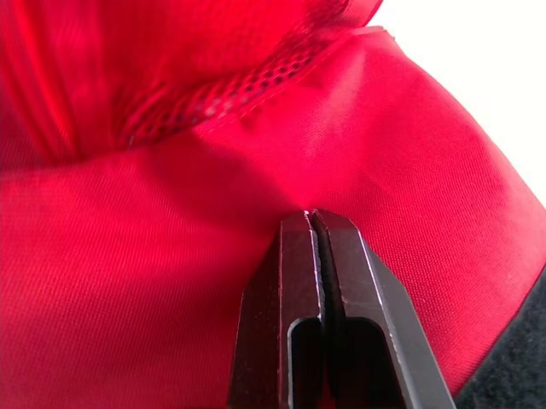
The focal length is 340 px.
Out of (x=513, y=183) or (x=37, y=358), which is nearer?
(x=37, y=358)

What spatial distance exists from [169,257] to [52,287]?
26mm

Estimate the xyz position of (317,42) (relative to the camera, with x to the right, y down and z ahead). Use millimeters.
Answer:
(15, -57, 116)

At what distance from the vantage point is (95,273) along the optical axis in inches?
2.99

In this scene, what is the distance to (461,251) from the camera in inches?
3.56

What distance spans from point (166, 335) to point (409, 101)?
0.343ft

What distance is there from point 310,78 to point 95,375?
10.3cm

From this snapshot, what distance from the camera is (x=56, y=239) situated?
77 millimetres

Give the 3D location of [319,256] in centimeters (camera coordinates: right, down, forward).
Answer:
(1.0, 1.1, 7.1)

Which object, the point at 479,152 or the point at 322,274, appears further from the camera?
the point at 479,152

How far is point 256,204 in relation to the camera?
93 mm

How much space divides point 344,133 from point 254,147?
1.22 inches

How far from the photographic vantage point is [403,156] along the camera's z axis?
0.105 m

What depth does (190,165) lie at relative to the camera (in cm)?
9.2

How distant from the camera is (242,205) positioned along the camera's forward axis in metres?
0.093

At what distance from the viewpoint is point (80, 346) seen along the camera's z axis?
0.239ft

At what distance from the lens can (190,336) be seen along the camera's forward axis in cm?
7.9

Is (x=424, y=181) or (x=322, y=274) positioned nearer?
(x=322, y=274)

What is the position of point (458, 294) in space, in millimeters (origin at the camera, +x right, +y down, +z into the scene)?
(48, 23, 85)

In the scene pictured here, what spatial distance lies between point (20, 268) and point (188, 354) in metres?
0.042
